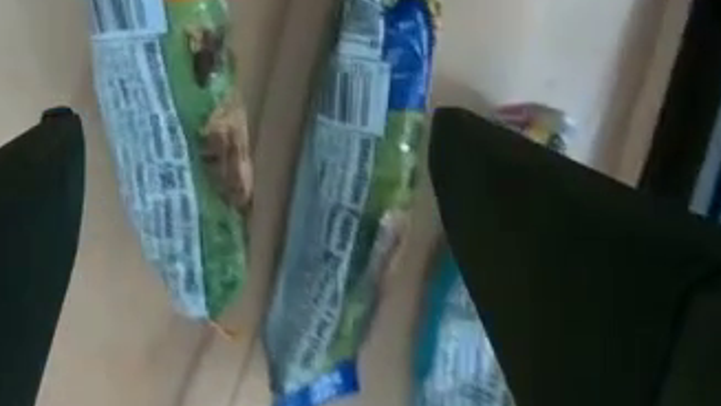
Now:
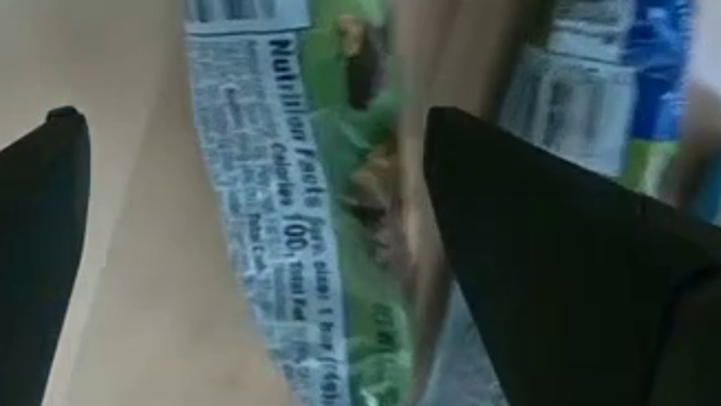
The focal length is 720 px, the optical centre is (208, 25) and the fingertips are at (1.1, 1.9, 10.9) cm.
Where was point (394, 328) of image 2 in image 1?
[231, 237]
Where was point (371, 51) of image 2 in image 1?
[209, 49]
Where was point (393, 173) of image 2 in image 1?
[226, 130]
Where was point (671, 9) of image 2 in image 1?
[415, 25]
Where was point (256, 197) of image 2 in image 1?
[141, 153]
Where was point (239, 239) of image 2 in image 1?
[129, 182]
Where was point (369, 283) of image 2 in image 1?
[214, 207]
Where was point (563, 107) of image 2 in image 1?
[349, 89]
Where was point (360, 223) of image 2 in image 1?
[207, 167]
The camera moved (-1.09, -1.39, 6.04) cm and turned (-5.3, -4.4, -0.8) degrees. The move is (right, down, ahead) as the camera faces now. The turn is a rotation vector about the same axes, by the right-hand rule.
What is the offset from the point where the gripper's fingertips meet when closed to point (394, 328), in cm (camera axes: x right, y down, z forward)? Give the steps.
In image 1: (231, 237)
Lens distortion: small
Corrected for the turn = (231, 237) rotated by (5.3, 4.4, 0.8) degrees = (283, 168)
Parallax in y = 168 - 328 = -160 px
Pixels from centre = 168 - 25 = 143 px
Depth = (focal length · move down - pixels from centre · move ahead) / parallax = (720 · (-1.39) - 143 · 6.04) / (-160) = (-1000.8 - 863.72) / (-160) = -1864.52 / (-160) = 11.7 cm
Right of the camera = (x - centre x) · depth / focal length = (394 - 208) · 11.7 / 720 = 3.0 cm
Down from the camera = (y - centre y) · depth / focal length = (328 - 25) · 11.7 / 720 = 4.9 cm
From the fingertips = (right, down, depth) - fingertips = (3.0, 4.9, 11.7) - (1.1, 1.9, 10.9) = (1.9, 3.0, 0.8) cm
Between the fingers? no
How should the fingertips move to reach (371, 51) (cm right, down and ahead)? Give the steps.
In image 1: (209, 49)
Lens distortion: small
Corrected for the turn = (209, 49) rotated by (5.3, 4.4, 0.8) degrees = (265, -17)
Parallax in x = 265 - 371 = -106 px
Pixels from centre = 265 - 208 = 57 px
Depth = (focal length · move right - pixels from centre · move ahead) / parallax = (720 · (-1.09) - 57 · 6.04) / (-106) = (-784.8 - 344.28) / (-106) = -1129.08 / (-106) = 10.7 cm
Right of the camera = (x - centre x) · depth / focal length = (371 - 208) · 10.7 / 720 = 2.4 cm
Down from the camera = (y - centre y) · depth / focal length = (51 - 25) · 10.7 / 720 = 0.4 cm
From the fingertips = (right, down, depth) - fingertips = (2.4, 0.4, 10.7) - (1.1, 1.9, 10.9) = (1.3, -1.5, -0.2) cm
Between the fingers? maybe
